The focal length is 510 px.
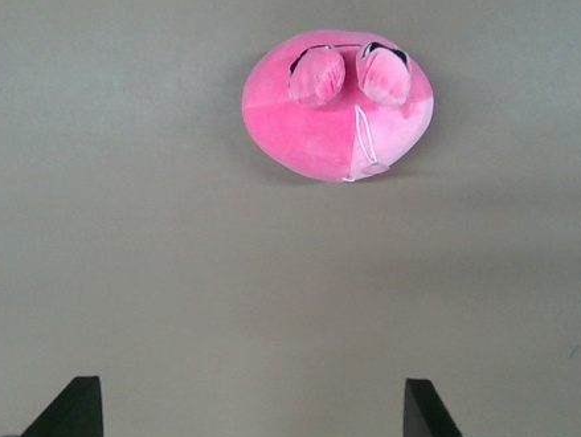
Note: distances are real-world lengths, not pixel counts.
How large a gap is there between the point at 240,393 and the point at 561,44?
0.56m

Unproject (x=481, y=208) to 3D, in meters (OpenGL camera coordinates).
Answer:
(0.223, 0.012, -0.602)

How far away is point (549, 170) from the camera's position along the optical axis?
0.59 meters

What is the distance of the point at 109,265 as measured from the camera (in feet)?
2.09

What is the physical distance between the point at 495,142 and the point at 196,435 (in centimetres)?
52.3

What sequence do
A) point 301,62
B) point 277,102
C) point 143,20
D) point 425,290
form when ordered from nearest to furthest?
point 301,62, point 277,102, point 143,20, point 425,290

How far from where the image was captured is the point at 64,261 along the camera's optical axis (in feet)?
2.09

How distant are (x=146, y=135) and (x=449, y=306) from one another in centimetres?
41.8

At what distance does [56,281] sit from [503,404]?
22.96 inches

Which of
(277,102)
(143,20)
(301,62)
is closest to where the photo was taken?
(301,62)

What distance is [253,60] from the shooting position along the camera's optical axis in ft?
1.92

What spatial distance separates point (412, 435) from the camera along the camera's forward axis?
0.14 meters

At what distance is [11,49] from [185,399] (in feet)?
1.57

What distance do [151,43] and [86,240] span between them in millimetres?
251

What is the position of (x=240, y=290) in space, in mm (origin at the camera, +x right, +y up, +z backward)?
(-62, -89, -634)

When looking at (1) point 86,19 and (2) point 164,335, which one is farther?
(2) point 164,335

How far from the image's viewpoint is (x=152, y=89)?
59.6 cm

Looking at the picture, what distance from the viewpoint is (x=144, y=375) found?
0.66m

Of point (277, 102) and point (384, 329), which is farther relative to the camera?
point (384, 329)

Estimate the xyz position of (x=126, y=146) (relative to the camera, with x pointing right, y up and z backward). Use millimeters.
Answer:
(-196, 86, -609)

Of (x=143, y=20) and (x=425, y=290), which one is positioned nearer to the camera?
(x=143, y=20)

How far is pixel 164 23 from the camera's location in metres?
0.58

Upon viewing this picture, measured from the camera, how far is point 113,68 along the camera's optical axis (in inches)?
23.36
